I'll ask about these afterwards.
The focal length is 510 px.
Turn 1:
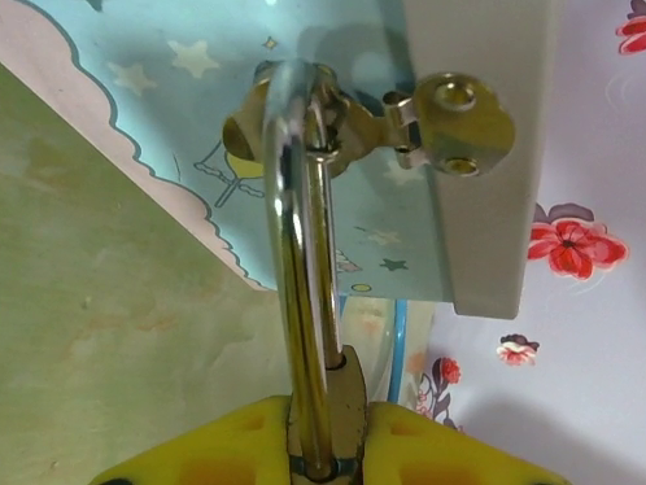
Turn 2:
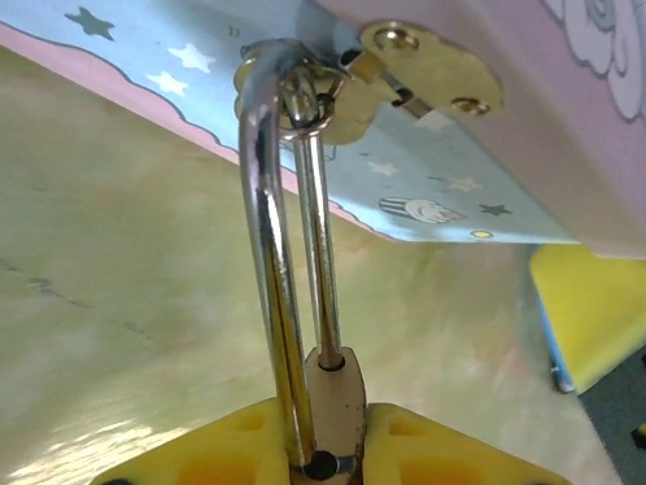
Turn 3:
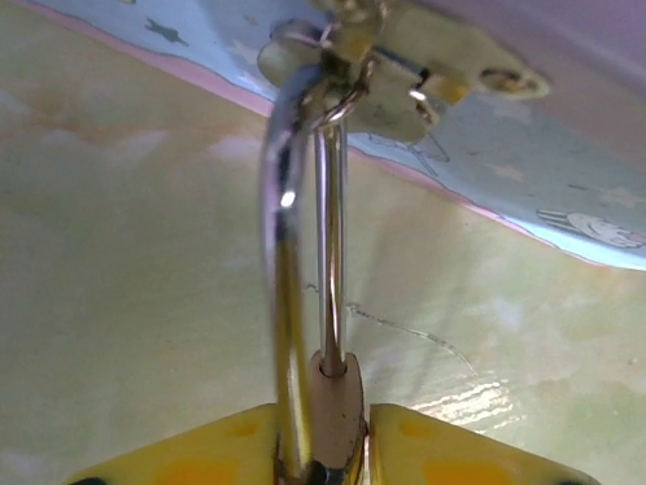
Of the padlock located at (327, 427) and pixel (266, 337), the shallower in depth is the padlock located at (327, 427).
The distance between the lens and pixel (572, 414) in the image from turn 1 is 57 centimetres.
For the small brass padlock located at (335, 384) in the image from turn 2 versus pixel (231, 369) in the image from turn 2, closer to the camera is the small brass padlock located at (335, 384) in the image from turn 2.
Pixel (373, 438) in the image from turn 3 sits 8 centimetres from the camera.
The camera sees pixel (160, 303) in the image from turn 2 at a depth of 11 centimetres.
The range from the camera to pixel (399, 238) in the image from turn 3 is 11 centimetres.
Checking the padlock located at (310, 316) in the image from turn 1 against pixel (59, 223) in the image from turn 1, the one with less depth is the padlock located at (310, 316) in the image from turn 1.
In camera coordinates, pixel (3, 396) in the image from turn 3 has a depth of 9 centimetres.
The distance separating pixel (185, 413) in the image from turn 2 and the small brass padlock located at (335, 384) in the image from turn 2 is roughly 5 centimetres.
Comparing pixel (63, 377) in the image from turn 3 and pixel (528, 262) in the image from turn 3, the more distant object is pixel (528, 262) in the image from turn 3.
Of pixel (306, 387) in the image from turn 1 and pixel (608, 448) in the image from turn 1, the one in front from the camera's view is pixel (306, 387) in the image from turn 1.
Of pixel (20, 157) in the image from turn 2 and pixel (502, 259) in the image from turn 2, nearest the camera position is pixel (20, 157) in the image from turn 2.
